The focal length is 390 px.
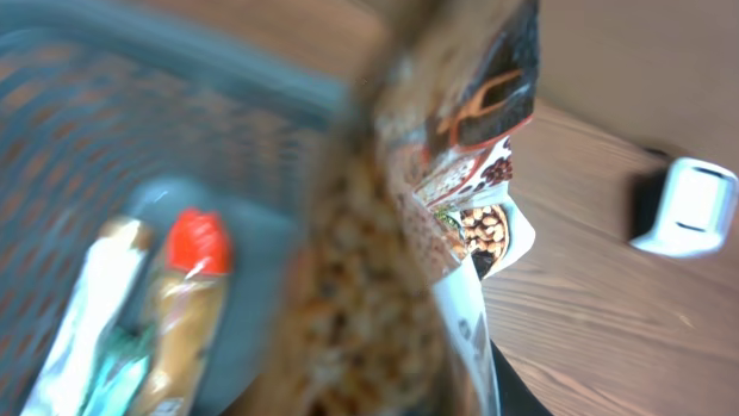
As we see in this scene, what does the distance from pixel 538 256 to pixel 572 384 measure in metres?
0.170

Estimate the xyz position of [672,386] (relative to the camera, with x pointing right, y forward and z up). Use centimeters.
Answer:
(42.0, 52.4, -24.8)

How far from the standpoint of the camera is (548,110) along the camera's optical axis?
595 mm

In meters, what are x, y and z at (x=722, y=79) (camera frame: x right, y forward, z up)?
(0.434, 0.463, 0.158)

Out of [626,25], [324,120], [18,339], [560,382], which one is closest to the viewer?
[324,120]

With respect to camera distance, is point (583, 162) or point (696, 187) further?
point (583, 162)

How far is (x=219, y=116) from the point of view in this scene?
27.6 cm

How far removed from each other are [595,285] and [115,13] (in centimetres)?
60.5

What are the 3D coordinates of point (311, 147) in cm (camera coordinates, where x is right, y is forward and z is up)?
(-4.2, 28.2, 4.4)

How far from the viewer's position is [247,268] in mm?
441

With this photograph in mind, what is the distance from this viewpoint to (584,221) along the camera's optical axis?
0.560 m

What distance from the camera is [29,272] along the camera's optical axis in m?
0.324

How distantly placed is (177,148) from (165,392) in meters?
0.223

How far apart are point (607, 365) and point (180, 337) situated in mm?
530

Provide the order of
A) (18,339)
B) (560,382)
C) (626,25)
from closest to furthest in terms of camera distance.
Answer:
(18,339) < (626,25) < (560,382)

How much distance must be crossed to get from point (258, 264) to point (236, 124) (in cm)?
20.5

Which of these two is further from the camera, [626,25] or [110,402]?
[626,25]

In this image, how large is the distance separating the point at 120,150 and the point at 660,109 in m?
0.674

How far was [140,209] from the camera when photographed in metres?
0.428

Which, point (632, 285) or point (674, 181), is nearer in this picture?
point (674, 181)

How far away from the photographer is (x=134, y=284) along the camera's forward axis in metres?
0.406

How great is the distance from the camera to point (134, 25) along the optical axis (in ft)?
0.732

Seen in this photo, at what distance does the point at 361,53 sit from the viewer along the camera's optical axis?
0.563 meters
